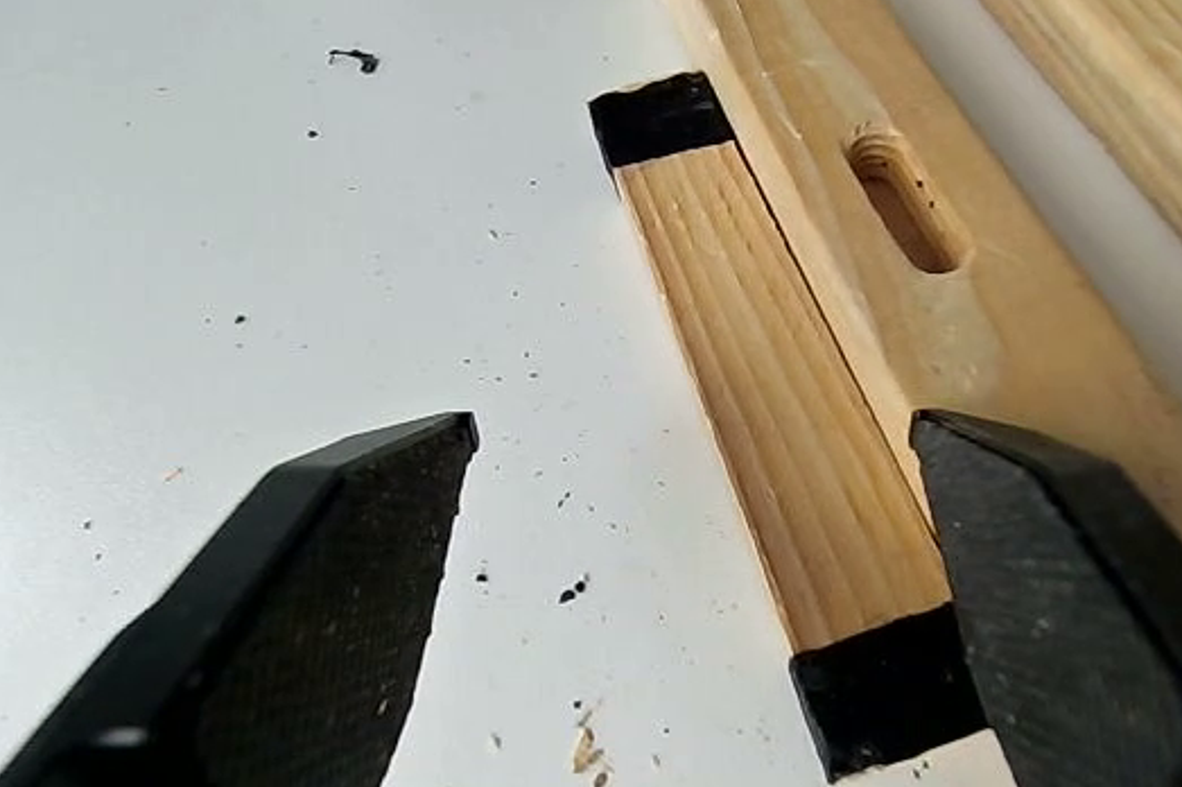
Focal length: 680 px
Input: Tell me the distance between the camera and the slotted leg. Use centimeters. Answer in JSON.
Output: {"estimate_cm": 12.0}
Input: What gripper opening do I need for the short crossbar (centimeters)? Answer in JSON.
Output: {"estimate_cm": 2.6}
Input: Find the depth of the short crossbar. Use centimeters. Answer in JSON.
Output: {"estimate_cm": 12.3}
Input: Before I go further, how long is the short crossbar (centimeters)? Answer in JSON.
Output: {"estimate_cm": 13.5}
